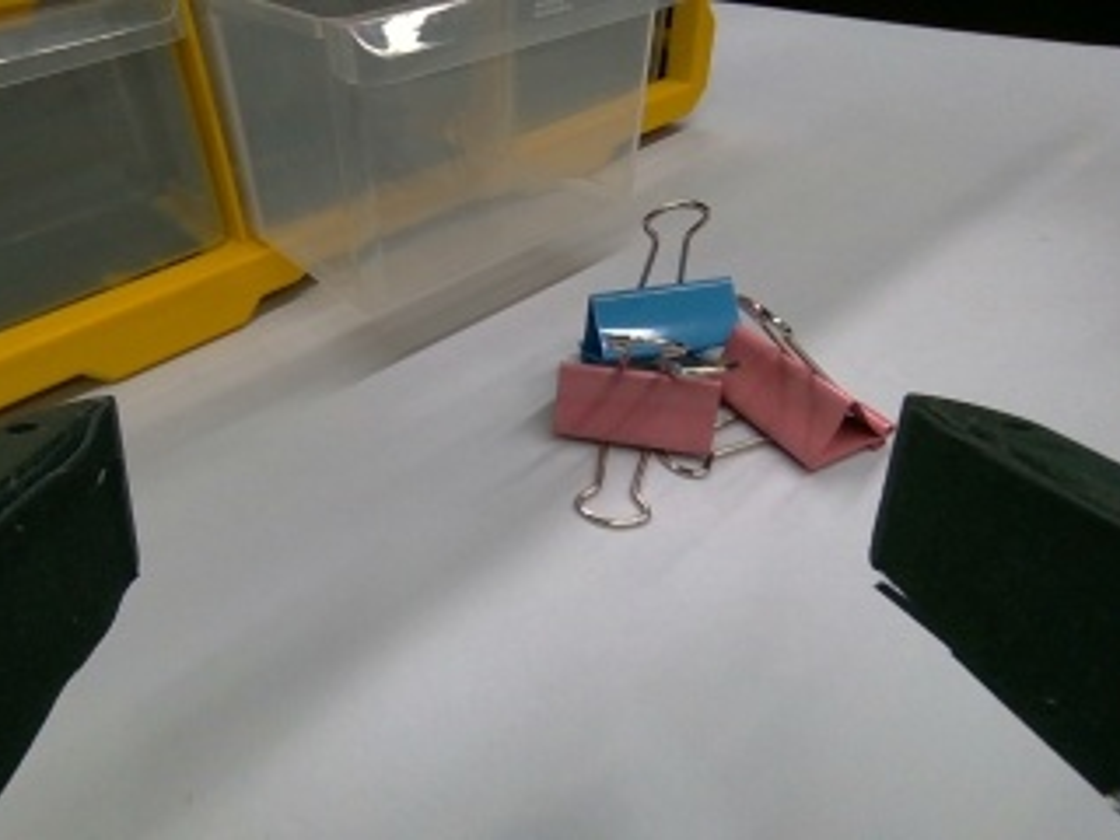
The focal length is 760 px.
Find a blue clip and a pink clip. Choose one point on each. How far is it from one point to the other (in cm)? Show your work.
Blue clip: at (645, 323), depth ≈ 21.6 cm
Pink clip: at (645, 411), depth ≈ 19.9 cm
Difference in the image plane ≈ 2.5 cm
Depth difference = 21.6 - 19.9 = 1.7 cm
Distance = √(difference in the image plane² + depth difference²) = √(2.5² + 1.7²) = 3.0 cm
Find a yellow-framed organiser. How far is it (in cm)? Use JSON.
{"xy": [138, 323], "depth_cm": 24.2}
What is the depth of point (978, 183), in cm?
32.3
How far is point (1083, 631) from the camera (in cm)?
6.2
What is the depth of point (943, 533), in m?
0.074
